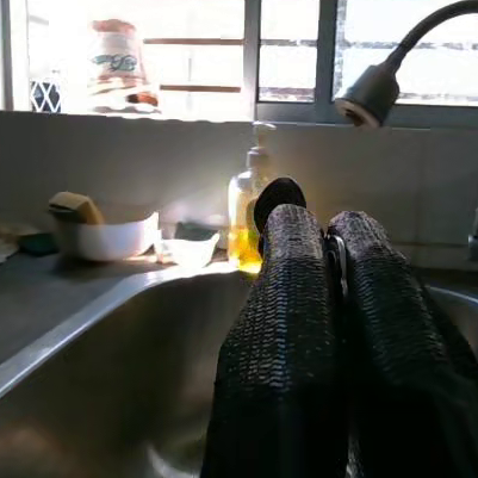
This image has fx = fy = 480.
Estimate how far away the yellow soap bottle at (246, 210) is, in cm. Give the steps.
Actual size ≈ 19.7 cm
Endpoints: (239, 269), (258, 122)
Size in the image = √((258 − 239)² + (269 − 122)²) = 148 px
Distance from the camera = focal length × actual size ÷ size in the image = 480 × 19.7 ÷ 148 = 63.9 cm
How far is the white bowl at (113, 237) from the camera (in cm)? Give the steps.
Actual size ≈ 13.3 cm
Endpoints: (56, 241), (159, 235)
Size in the image = √((159 − 56)² + (241 − 235)²) = 103 px
Distance from the camera = focal length × actual size ÷ size in the image = 480 × 13.3 ÷ 103 = 62.0 cm
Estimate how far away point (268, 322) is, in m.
0.06
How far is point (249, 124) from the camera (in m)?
0.69
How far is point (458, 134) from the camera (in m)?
0.65
